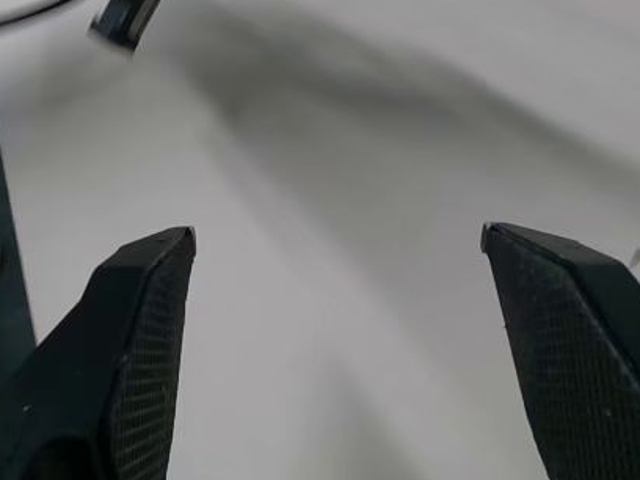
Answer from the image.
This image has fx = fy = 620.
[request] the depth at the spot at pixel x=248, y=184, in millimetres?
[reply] 213 millimetres.
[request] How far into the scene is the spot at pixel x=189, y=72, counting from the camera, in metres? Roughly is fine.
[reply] 0.25 metres.
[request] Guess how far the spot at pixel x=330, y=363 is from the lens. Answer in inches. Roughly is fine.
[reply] 7 inches.
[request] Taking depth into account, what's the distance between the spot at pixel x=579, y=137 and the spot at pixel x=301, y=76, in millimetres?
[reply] 101 millimetres.
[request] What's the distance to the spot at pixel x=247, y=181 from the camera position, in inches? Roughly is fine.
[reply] 8 inches.
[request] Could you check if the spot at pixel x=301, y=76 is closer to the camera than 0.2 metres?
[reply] No.
